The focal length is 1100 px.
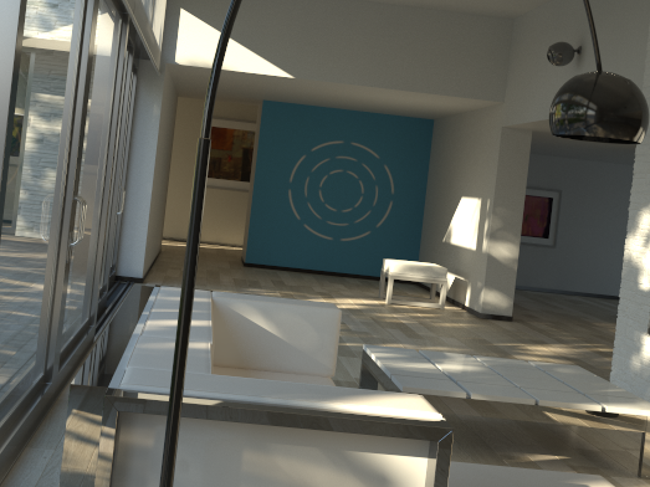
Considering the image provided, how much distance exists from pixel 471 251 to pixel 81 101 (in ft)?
24.4

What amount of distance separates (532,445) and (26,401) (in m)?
2.46

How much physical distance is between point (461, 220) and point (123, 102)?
496cm

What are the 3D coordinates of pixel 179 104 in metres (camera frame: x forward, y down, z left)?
(17.98, -2.28, 2.39)

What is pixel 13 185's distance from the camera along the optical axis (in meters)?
3.67

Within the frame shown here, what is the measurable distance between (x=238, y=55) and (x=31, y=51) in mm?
7230

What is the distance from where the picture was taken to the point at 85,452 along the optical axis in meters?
2.48

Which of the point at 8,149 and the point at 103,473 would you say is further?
the point at 8,149

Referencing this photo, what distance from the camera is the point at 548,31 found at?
9901mm

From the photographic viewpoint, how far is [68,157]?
16.4 ft

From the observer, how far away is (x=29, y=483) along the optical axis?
386cm

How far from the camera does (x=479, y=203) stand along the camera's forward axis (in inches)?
464

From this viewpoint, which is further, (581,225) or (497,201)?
(581,225)

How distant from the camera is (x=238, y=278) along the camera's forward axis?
41.3ft

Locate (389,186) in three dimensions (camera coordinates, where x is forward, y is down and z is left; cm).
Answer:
(1456, -75, -85)

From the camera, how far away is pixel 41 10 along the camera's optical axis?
382 centimetres

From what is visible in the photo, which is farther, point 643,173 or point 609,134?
point 643,173

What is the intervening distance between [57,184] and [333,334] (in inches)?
54.4

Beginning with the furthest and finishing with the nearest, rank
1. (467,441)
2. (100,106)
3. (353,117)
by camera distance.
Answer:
(353,117) > (100,106) > (467,441)

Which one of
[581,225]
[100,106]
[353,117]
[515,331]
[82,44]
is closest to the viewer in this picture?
[82,44]

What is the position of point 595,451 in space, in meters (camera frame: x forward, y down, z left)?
(5.53, 1.02, -1.33)

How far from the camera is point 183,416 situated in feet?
7.91

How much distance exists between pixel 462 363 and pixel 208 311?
2225 millimetres
